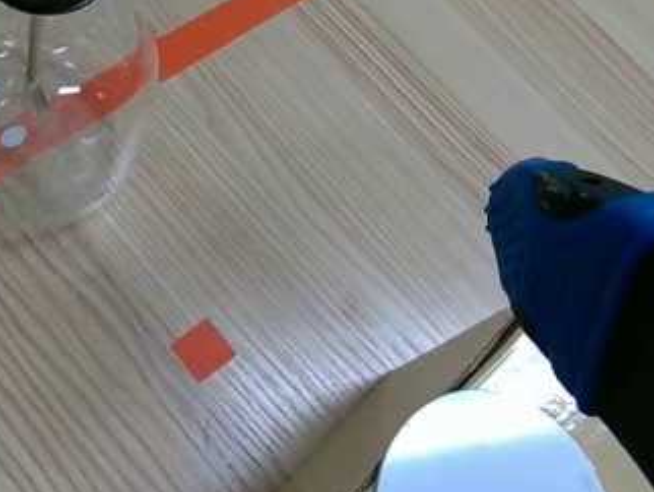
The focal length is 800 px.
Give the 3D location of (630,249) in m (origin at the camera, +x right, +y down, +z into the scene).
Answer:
(0.033, 0.000, 0.090)

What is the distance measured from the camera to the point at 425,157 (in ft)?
1.28

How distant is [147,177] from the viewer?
0.33m

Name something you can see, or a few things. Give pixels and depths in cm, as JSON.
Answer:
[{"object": "flask", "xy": [31, 25], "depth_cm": 22.1}]

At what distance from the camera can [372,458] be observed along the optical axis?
227 millimetres

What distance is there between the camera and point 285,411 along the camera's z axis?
12.61 inches

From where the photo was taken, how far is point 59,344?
0.30m

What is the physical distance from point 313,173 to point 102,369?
12.9cm

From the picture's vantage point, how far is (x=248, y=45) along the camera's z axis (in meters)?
0.38

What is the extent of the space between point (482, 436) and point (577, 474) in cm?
3.0

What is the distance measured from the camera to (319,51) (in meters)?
0.39

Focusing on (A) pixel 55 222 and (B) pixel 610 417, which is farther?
(A) pixel 55 222

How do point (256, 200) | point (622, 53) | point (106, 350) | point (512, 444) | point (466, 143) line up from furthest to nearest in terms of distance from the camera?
1. point (622, 53)
2. point (466, 143)
3. point (256, 200)
4. point (106, 350)
5. point (512, 444)

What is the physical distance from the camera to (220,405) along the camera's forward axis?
1.022 ft

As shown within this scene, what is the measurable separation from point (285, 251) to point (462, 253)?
8.5 centimetres

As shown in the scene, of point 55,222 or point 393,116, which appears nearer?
point 55,222

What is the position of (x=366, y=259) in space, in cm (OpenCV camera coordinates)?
(1.7, 0.5, 35.8)

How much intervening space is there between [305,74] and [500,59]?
0.377ft
